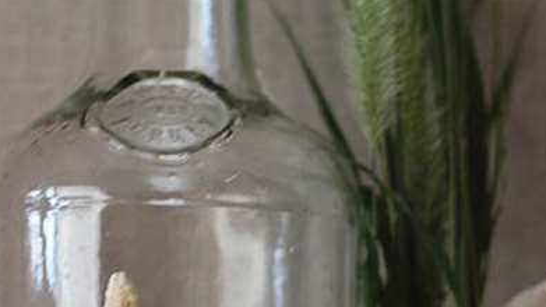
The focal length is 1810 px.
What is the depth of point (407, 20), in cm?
39.5
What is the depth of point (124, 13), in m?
0.401
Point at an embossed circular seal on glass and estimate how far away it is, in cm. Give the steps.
Location: (165, 113)
Endpoints: (95, 115), (232, 115)
Span in the image = 232 − 95 = 137 px
Real span ≈ 3.0 cm
Depth = focal length × real span ÷ span in the image = 1810 × 3.0 ÷ 137 = 39.6 cm
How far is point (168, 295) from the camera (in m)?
0.390
